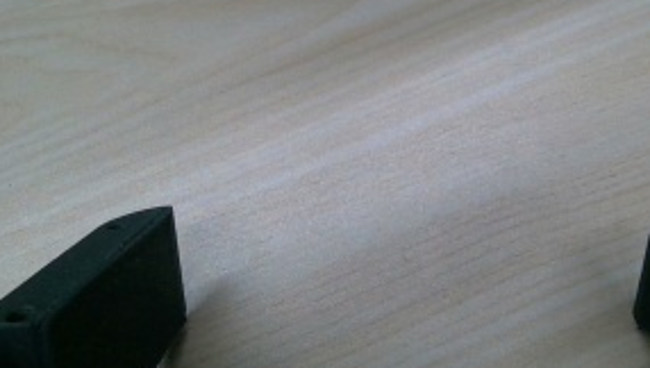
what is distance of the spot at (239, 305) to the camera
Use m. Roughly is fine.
Close to 0.13 meters.
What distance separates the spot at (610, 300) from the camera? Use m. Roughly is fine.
Around 0.12 meters.
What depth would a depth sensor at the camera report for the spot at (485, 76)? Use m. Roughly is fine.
Approximately 0.17 meters.
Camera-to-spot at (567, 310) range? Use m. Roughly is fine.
0.12 meters or so.
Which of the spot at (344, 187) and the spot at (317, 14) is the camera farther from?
The spot at (317, 14).
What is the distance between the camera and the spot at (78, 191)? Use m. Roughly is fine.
0.16 meters or so.
